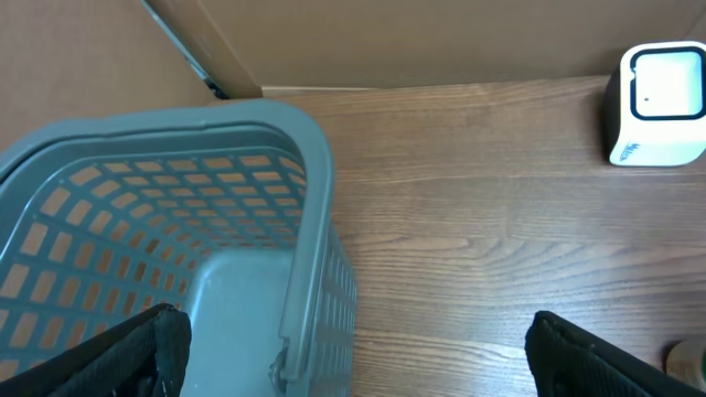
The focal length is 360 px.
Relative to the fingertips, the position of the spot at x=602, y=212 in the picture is higher.
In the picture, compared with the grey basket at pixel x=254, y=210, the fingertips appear lower.
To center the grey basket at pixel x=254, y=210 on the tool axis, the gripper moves 104 mm to the left and 102 mm down.
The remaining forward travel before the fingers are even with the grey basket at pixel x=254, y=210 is 260 mm.
